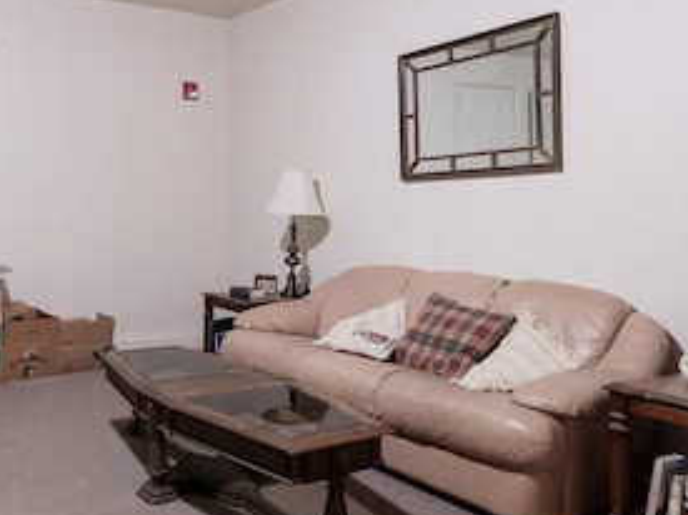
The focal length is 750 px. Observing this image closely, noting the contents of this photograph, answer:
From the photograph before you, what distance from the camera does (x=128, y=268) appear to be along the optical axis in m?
5.34

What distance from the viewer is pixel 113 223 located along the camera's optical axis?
17.3 feet

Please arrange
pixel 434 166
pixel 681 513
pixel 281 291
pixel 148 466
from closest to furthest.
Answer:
pixel 681 513 → pixel 148 466 → pixel 434 166 → pixel 281 291

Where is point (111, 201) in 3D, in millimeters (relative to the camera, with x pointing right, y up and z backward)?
(-1693, 409, -5245)

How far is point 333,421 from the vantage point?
2.42 metres

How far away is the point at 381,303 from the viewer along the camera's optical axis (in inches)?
161

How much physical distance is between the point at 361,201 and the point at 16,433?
2388 mm

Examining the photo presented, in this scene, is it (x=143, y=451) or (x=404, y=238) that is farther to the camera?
(x=404, y=238)

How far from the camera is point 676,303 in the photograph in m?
3.16

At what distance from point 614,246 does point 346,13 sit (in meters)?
2.27

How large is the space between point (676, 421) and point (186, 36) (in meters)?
4.37

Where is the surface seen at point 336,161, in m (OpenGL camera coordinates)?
(-0.07, 0.61, -4.82)

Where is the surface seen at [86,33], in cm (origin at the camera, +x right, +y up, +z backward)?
(-181, 157, -506)

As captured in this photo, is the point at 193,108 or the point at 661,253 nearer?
the point at 661,253

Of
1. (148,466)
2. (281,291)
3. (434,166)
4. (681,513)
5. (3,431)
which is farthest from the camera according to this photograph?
(281,291)

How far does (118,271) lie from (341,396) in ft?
8.71

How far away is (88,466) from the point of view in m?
3.08

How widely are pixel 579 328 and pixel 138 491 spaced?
73.9 inches

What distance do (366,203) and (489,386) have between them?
187cm

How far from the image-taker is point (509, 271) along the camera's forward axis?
3816mm

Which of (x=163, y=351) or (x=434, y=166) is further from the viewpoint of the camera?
(x=434, y=166)

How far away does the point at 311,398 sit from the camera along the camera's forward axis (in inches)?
107

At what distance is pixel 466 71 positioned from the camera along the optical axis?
13.0ft
